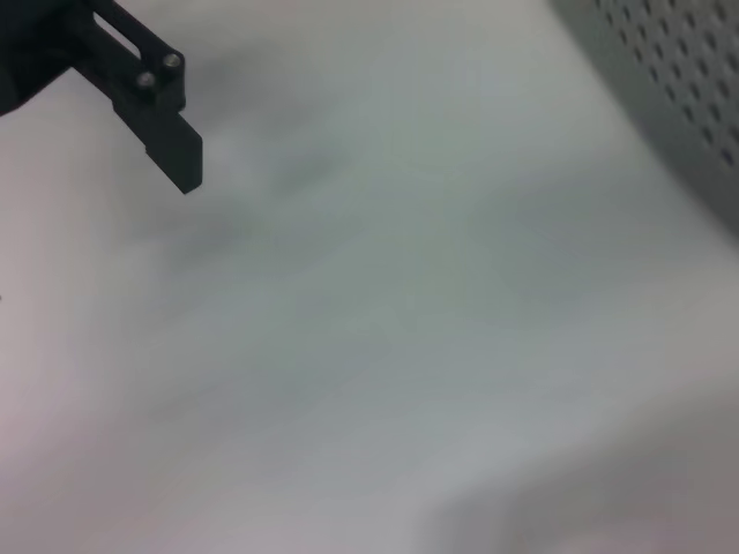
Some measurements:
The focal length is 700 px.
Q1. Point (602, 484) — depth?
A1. Somewhere near 8.6 inches.

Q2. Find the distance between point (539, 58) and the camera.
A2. Close to 12.0 inches.

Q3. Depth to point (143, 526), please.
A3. The camera is 9.5 inches from point (143, 526).

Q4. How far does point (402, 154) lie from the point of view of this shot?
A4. It's roughly 11.7 inches from the lens.

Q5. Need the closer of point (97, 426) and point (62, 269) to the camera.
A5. Point (97, 426).

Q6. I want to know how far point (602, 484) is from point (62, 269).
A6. About 9.1 inches, straight-line.

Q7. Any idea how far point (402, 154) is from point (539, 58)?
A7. roughly 2.9 inches

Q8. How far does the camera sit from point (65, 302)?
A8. Around 11.6 inches.

